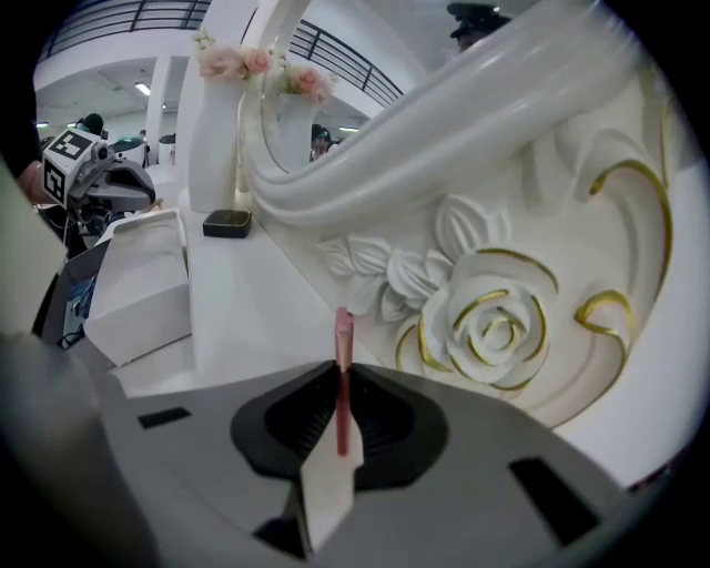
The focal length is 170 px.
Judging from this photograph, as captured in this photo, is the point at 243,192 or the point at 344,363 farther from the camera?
the point at 243,192

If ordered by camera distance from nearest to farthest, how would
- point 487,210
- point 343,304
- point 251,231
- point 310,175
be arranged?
point 487,210, point 310,175, point 343,304, point 251,231

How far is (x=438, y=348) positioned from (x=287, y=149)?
0.356m

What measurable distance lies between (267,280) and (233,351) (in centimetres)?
8.5

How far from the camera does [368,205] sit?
9.2 centimetres

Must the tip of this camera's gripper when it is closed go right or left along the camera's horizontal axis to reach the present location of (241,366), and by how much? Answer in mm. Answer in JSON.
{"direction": "left", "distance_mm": 73}

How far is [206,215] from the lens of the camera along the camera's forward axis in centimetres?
23.0

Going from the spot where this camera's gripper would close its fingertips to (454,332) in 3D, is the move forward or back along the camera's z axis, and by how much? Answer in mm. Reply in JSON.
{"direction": "back", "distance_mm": 44}

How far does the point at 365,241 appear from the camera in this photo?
0.363 feet

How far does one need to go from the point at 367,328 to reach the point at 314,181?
4.70 inches

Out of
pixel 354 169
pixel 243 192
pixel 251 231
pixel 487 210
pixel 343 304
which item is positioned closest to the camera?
pixel 487 210

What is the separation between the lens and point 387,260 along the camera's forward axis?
103 mm

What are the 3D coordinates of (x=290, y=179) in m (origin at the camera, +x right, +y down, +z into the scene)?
(-0.056, -0.098, 0.136)

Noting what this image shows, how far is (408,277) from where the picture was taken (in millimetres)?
94

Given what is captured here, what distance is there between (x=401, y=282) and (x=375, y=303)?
0.028 m

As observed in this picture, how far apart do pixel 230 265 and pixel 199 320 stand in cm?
7.8

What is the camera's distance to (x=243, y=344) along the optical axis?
4.57 inches

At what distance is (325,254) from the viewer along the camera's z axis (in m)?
0.145

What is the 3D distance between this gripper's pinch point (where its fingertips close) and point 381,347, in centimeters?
3.4

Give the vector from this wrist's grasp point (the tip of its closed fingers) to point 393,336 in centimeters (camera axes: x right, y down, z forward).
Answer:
(3.7, -1.7, 0.5)

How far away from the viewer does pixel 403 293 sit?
0.097 metres

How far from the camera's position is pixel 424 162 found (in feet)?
0.200

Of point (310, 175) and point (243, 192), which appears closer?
point (310, 175)

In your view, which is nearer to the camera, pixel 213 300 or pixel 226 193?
pixel 213 300

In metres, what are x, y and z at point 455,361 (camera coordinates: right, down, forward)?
(0.047, 0.034, 0.064)

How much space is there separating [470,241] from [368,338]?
0.098m

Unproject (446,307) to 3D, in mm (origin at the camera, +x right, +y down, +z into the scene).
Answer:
(48, 12, 77)
